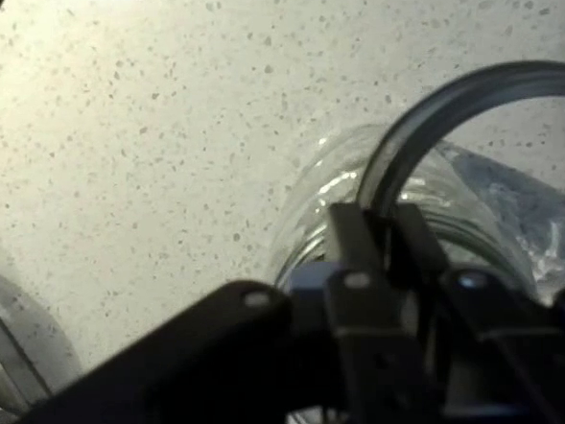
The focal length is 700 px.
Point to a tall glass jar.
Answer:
[317,200]

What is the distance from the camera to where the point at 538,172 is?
14.33 inches

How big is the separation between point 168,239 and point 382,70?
0.147 meters

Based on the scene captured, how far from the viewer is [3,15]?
14.32 inches

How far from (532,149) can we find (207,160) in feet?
0.547

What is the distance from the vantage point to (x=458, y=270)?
134 mm

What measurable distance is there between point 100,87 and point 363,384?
309mm

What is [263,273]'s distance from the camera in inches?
15.43

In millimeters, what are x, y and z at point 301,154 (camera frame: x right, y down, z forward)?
(10, -30, 372)

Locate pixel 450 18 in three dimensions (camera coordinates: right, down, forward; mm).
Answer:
(82, -95, 347)

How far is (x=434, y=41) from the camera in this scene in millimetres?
351

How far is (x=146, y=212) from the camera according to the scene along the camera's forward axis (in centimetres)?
38.7

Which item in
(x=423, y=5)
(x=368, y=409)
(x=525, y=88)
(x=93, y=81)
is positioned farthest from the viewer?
(x=93, y=81)

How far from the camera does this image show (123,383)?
9.9 centimetres

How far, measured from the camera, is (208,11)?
1.164 feet

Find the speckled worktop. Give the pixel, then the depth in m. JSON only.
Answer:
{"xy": [200, 43], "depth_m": 0.360}

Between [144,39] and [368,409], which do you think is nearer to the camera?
[368,409]

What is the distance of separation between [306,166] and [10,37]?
17.3 cm

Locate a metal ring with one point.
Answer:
[545,78]
